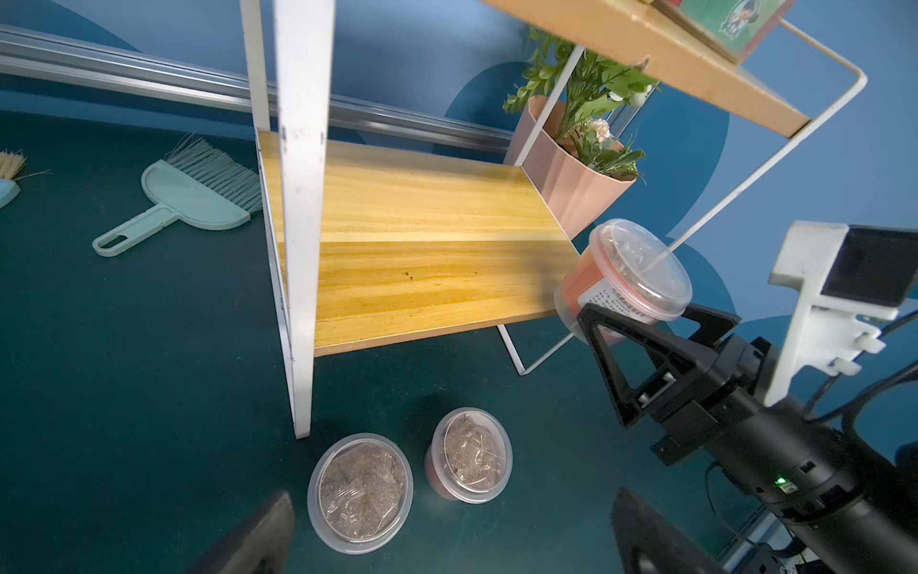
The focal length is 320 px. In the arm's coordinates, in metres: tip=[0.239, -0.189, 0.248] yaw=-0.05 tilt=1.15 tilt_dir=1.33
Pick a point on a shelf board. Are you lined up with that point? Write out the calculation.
Shelf board: at (623, 28)
Going straight down, the gripper lands at: (360, 535)
Offset right in the image ≈ 0.023 m
Offset up in the image ≈ 0.112 m
Image right, in the arm's axes = (cos(yaw), sin(yaw)) = (cos(-0.05), sin(-0.05)) = (0.999, -0.050)
Image up, in the arm's axes = (-sin(yaw), cos(yaw)) = (0.050, 0.999)
Move = offset right × image right + offset up × image up = 0.023 × (0.999, -0.050) + 0.112 × (0.050, 0.999) = (0.029, 0.111) m
Goal = tip + move = (0.239, -0.189) + (0.029, 0.111) = (0.268, -0.078) m
Length of the move = √(0.029² + 0.111²) = 0.115 m
Lined up (within 0.02 m)? 0.115 ≥ 0.02, so no
